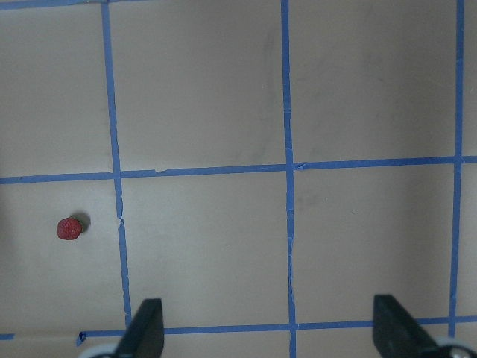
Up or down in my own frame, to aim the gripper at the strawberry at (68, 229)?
Down
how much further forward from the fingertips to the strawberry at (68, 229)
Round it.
30 cm
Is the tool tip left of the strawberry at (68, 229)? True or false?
False
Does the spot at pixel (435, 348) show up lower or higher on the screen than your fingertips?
Lower
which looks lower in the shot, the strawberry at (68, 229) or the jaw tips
The jaw tips
